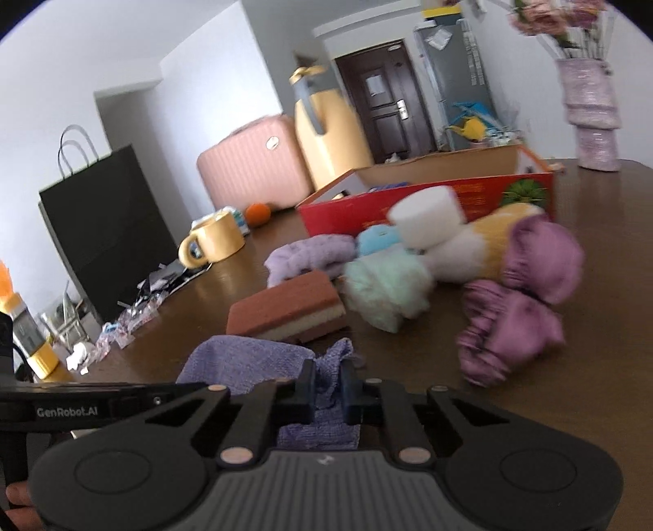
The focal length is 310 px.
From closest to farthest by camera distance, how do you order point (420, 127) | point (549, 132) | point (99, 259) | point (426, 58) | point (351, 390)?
point (351, 390) → point (99, 259) → point (549, 132) → point (426, 58) → point (420, 127)

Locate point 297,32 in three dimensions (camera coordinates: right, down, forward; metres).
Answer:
(-0.394, -3.465, 2.909)

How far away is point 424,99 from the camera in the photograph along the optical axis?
375.2 cm

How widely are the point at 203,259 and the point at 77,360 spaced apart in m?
0.32

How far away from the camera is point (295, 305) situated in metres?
0.25

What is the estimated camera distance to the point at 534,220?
0.497ft

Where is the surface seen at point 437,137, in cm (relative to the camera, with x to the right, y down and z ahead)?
(168.2, -236.7, 398.8)

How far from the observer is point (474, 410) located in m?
0.08

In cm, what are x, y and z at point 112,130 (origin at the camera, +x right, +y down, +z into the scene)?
(-321.4, -243.1, 321.7)

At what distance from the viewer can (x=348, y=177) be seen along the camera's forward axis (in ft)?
1.77

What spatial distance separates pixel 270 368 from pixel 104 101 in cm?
446.5

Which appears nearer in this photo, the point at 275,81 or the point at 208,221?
the point at 208,221

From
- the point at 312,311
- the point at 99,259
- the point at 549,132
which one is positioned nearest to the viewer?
the point at 312,311

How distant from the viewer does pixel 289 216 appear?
0.69 m

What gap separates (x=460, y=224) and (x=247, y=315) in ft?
0.66

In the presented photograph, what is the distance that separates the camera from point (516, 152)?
1.342 ft

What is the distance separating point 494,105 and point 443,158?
2700 millimetres

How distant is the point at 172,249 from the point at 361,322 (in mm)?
576

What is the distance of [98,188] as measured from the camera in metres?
0.49

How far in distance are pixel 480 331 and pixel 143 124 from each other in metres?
4.45

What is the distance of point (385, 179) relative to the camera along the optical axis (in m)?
0.55

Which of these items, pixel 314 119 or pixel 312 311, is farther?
pixel 314 119

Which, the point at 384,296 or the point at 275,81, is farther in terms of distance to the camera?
the point at 275,81
